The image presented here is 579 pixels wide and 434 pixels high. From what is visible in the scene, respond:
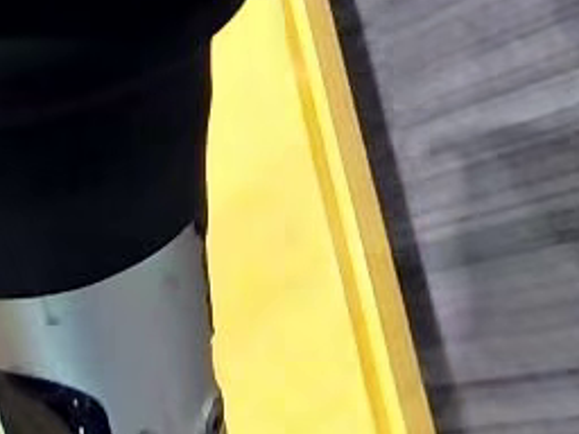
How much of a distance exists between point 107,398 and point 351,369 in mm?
404

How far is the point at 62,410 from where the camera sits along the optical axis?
6.7cm

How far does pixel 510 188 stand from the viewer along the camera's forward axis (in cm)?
61.0

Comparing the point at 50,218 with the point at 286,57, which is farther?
the point at 286,57

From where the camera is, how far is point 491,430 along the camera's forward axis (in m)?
0.62

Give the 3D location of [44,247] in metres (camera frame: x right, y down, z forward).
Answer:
(-0.020, 0.002, 0.058)

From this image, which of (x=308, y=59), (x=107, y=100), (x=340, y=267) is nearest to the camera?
(x=107, y=100)

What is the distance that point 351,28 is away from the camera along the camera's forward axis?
0.68 m

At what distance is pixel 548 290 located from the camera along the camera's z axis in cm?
59.7

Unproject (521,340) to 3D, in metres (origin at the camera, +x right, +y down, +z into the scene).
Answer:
(0.196, 0.102, 0.608)

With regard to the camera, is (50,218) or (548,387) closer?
(50,218)

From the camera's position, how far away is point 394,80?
0.66m

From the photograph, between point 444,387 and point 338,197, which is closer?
point 338,197

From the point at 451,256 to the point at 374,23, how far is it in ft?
0.78

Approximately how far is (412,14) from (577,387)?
0.36 m

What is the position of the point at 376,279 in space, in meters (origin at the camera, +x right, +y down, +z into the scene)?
(0.062, 0.042, 0.500)

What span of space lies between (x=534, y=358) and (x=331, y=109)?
0.27 m

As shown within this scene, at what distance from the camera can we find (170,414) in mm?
75

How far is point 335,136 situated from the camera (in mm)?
529

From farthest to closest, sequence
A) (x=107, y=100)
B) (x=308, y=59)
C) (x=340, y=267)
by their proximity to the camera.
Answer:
(x=308, y=59) → (x=340, y=267) → (x=107, y=100)

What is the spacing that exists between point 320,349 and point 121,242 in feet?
1.38

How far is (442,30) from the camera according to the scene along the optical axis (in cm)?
63.6

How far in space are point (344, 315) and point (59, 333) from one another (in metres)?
0.41
